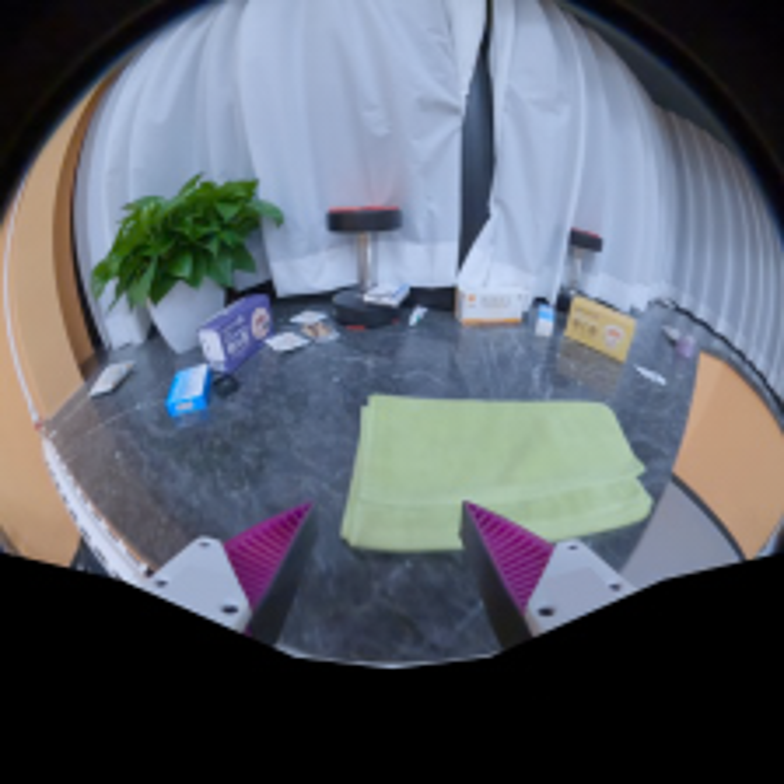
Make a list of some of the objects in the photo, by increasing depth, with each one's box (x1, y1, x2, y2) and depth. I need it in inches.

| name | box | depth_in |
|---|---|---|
| green folded towel | [343, 396, 651, 553] | 12.2 |
| green potted plant | [91, 175, 284, 354] | 16.9 |
| blue box | [164, 364, 210, 416] | 17.0 |
| purple box | [200, 294, 273, 374] | 20.6 |
| yellow box | [564, 298, 637, 360] | 23.6 |
| white card | [266, 332, 308, 354] | 24.3 |
| black round stand | [332, 287, 399, 329] | 25.4 |
| white orange box | [455, 287, 532, 326] | 26.9 |

